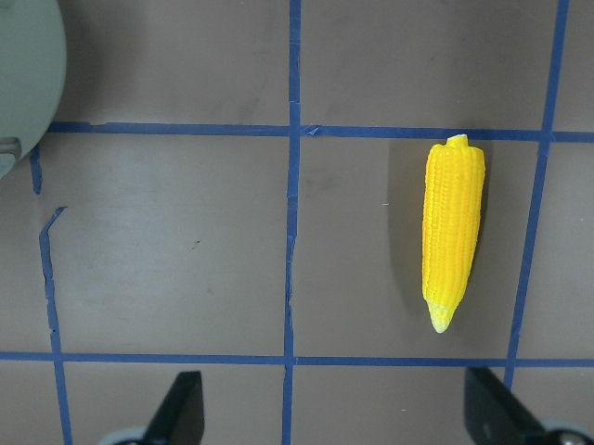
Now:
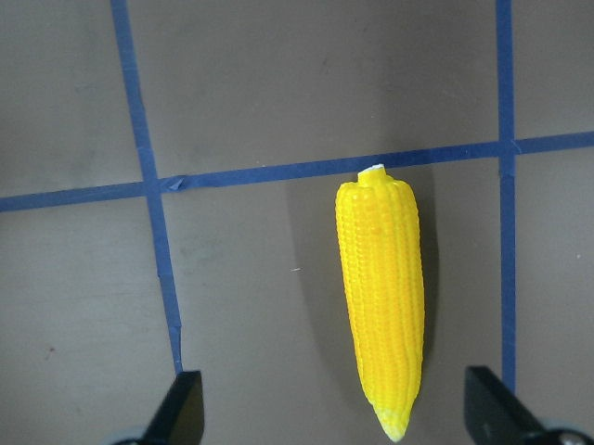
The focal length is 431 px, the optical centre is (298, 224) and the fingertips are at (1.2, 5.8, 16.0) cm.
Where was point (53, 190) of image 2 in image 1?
[223, 123]
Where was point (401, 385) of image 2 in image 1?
[455, 288]
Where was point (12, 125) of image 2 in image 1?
[204, 72]
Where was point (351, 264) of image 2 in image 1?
[435, 199]
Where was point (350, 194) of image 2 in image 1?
[443, 151]
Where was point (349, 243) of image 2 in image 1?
[437, 184]
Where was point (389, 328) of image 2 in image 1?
[455, 246]
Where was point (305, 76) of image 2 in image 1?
[417, 66]
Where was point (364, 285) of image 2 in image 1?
[443, 214]
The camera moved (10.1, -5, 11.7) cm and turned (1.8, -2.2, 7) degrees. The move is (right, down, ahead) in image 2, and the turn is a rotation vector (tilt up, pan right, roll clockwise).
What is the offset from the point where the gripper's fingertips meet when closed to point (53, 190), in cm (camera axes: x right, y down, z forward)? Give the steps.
In image 1: (223, 123)
Lens distortion: small
Corrected for the turn = (223, 123) rotated by (-1.8, 2.2, -7) degrees = (230, 146)
Parallax in x = 230 − 53 = 177 px
Pixels from centre = 230 − 298 = -68 px
Depth = (focal length × move right − pixels from centre × move ahead) / parallax = (431 × 10.1 − (-68) × 11.7) / 177 = (4353.1 − (-795.6)) / 177 = 5148.7 / 177 = 29.1 cm
Right of the camera = (x − centre x) × depth / focal length = (53 − 298) × 29.1 / 431 = -16.5 cm
Down from the camera = (y − centre y) × depth / focal length = (190 − 224) × 29.1 / 431 = -2.3 cm
Offset = (right, down, depth) − fingertips = (-16.5, -2.3, 29.1) − (1.2, 5.8, 16.0) = (-17.7, -8.1, 13.1) cm
Is that point where the fingertips would close? no
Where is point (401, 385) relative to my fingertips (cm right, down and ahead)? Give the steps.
In image 1: (455, 288)
Lens distortion: small
Corrected for the turn = (455, 288) rotated by (-1.8, 2.2, -7) degrees = (482, 282)
Parallax in y = 282 − 385 = -103 px
Pixels from centre = 282 − 224 = 58 px
Depth = (focal length × move down − pixels from centre × move ahead) / parallax = (431 × (-5) − 58 × 11.7) / (-103) = (-2155 − 678.6) / (-103) = -2833.6 / (-103) = 27.5 cm
Right of the camera = (x − centre x) × depth / focal length = (401 − 298) × 27.5 / 431 = 6.6 cm
Down from the camera = (y − centre y) × depth / focal length = (385 − 224) × 27.5 / 431 = 10.3 cm
Offset = (right, down, depth) − fingertips = (6.6, 10.3, 27.5) − (1.2, 5.8, 16.0) = (5.4, 4.5, 11.5) cm
Is that point where the fingertips would close? no
